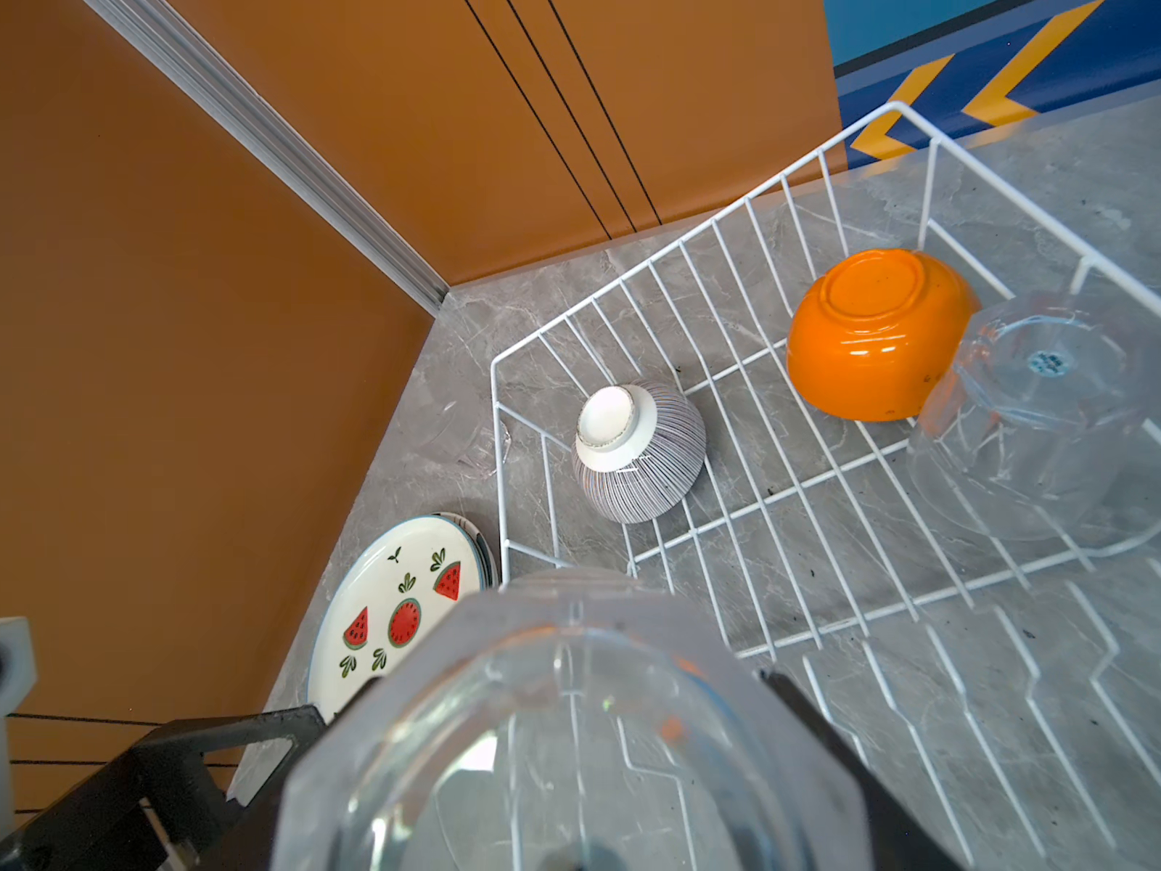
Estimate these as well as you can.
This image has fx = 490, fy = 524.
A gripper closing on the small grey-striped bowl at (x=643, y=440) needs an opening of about 9.7 cm.
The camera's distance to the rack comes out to 24.0 cm.
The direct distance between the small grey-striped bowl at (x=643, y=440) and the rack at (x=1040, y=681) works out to 23.6 cm.
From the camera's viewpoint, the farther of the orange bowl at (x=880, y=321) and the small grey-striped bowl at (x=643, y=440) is the small grey-striped bowl.
